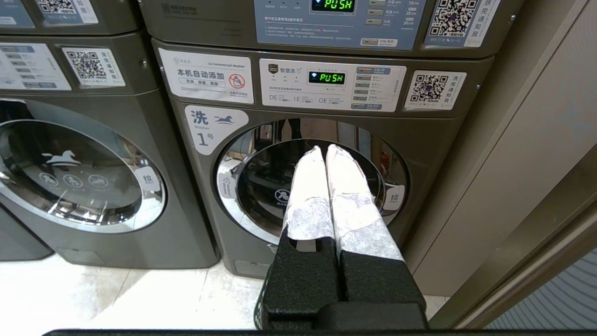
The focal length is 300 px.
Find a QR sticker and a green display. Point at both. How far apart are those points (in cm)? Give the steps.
QR sticker: pixel (457, 20), depth: about 50.8 cm
Green display: pixel (318, 77), depth: about 59.1 cm
Gap in the image plane: about 24.1 cm
Depth gap = 59.1 - 50.8 = 8.3 cm
Straight-line distance = sqrt(gap in the image plane^2 + depth gap^2) = sqrt(24.1^2 + 8.3^2) = 25.5 cm
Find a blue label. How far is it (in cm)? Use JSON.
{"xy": [17, 21], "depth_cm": 56.7}
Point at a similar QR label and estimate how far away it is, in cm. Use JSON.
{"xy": [92, 61], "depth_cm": 63.1}
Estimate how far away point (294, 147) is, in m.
0.743
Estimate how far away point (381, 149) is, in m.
0.733
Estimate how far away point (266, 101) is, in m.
0.642
